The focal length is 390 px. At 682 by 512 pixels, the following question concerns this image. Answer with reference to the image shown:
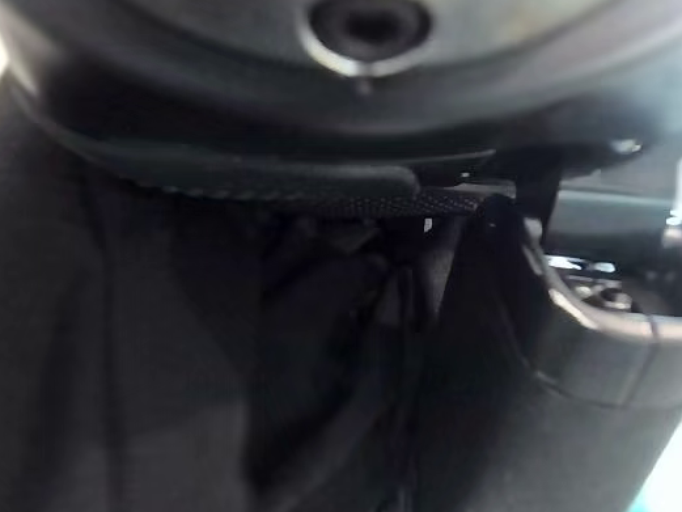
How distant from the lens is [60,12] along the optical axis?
0.166 ft

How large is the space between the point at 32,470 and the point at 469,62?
0.083m

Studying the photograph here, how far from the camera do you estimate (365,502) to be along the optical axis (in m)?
0.078

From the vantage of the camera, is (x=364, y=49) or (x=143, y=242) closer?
(x=364, y=49)

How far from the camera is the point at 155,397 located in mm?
67

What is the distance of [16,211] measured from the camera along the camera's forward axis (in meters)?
0.066

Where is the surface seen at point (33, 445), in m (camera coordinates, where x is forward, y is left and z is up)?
(0.061, 0.047, -0.029)

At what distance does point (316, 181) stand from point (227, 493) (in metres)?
0.056

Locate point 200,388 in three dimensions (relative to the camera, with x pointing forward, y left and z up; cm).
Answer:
(7.0, 2.5, -2.4)

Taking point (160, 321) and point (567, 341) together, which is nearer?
point (567, 341)

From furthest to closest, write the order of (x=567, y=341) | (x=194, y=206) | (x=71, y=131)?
1. (x=194, y=206)
2. (x=71, y=131)
3. (x=567, y=341)

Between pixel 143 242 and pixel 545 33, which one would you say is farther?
pixel 143 242

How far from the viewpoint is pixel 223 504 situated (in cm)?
6.7

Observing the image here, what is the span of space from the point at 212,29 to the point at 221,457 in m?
0.065

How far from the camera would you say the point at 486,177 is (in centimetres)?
6.1

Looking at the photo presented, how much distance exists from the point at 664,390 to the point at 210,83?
0.059 meters

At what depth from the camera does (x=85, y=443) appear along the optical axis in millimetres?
63

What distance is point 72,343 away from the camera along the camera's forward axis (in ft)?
0.218

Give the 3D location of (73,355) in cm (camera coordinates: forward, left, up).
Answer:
(6.6, 4.4, -1.6)

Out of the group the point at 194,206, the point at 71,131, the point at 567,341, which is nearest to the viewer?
the point at 567,341

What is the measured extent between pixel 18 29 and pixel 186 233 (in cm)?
3.7

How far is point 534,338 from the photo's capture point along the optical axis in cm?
4.1
